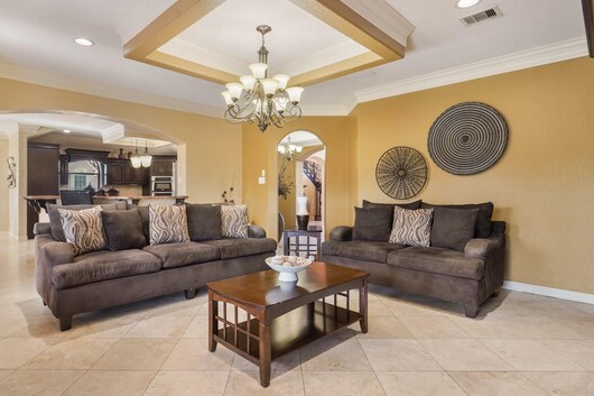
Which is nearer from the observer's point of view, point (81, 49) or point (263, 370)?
point (263, 370)

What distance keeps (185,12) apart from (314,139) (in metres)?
6.46

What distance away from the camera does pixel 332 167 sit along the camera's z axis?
5.81 meters

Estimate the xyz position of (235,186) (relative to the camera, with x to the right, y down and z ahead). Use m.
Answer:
(-1.22, -0.22, 6.44)

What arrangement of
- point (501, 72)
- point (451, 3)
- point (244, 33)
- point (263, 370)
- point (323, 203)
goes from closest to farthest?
1. point (263, 370)
2. point (451, 3)
3. point (244, 33)
4. point (501, 72)
5. point (323, 203)

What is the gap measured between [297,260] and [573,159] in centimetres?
319

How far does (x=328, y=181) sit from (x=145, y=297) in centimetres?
361

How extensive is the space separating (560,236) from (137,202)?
6346 mm

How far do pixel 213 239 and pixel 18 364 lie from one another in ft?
7.11

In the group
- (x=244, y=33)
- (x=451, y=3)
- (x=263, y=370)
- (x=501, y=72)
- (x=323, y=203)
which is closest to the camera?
(x=263, y=370)

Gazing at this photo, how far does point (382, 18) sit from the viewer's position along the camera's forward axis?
114 inches

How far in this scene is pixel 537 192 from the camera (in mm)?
3796

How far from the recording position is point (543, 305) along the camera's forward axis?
11.3ft

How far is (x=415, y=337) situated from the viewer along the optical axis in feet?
8.79

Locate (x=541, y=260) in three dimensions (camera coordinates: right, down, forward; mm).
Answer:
(2692, 689, 3787)

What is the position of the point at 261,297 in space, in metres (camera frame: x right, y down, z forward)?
(-0.23, 0.64, 2.13)

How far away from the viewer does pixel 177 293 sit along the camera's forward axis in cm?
365

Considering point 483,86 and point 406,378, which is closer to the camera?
point 406,378

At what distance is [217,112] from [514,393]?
5647 mm

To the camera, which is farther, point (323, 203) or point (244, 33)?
point (323, 203)

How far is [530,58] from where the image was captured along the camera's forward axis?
3.75 meters

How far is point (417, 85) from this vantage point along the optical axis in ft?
15.0

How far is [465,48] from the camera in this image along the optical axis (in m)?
3.63
